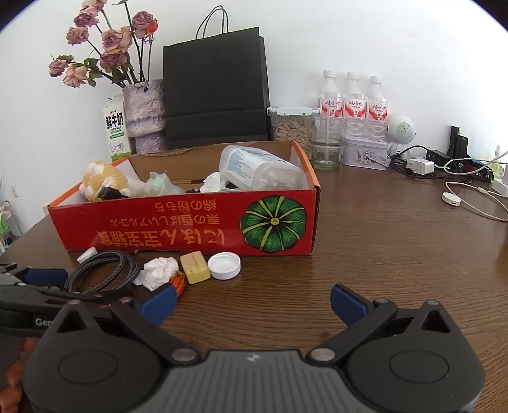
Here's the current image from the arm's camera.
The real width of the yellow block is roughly 0.9in.
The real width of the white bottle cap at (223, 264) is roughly 1.2in.
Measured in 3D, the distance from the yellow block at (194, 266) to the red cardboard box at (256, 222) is 2.7in.
